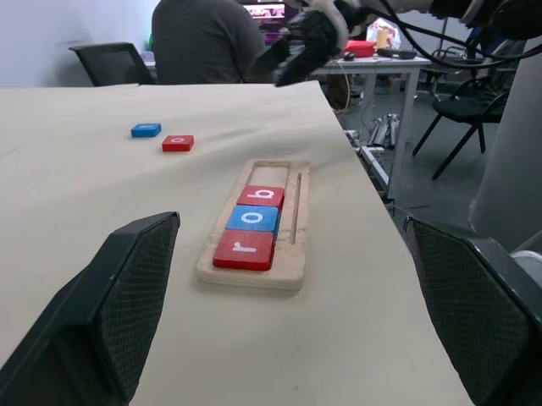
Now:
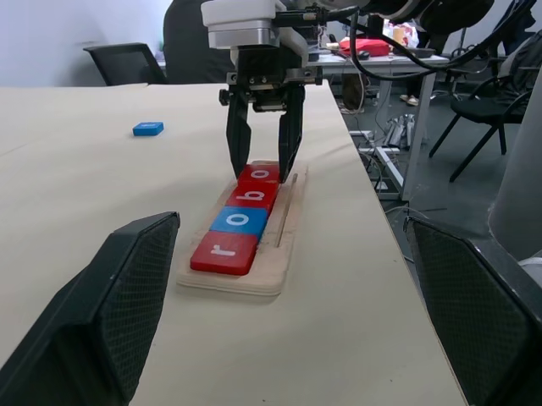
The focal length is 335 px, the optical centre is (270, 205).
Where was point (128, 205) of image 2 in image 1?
[138, 206]
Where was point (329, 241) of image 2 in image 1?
[339, 237]
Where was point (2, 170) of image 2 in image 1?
[2, 172]
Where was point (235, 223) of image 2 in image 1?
[250, 221]
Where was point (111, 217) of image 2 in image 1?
[123, 218]
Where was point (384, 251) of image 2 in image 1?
[391, 246]
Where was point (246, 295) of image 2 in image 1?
[267, 289]
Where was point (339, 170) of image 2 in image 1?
[339, 170]
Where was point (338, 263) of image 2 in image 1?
[349, 258]
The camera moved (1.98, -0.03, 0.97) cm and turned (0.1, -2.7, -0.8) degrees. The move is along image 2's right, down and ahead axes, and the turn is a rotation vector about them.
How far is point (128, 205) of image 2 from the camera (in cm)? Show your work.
Match in image 1: (138, 206)
Lens distortion: small
Without the rotation = (138, 206) rotated by (-0.1, 2.7, 0.8) degrees = (156, 205)
Parallax in x = 156 - 128 = 28 px
Pixels from centre = 156 - 270 = -114 px
Depth = (focal length * move right - pixels from centre * move ahead) / parallax = (335 * 1.98 - (-114) * 0.97) / 28 = (663.3 - (-110.58)) / 28 = 773.88 / 28 = 27.6 cm
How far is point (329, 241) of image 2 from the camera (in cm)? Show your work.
Match in image 1: (339, 237)
Lens distortion: small
Without the rotation = (339, 237) rotated by (-0.1, 2.7, 0.8) degrees = (355, 239)
Parallax in x = 355 - 329 = 26 px
Pixels from centre = 355 - 270 = 85 px
Depth = (focal length * move right - pixels from centre * move ahead) / parallax = (335 * 1.98 - 85 * 0.97) / 26 = (663.3 - 82.45) / 26 = 580.85 / 26 = 22.3 cm
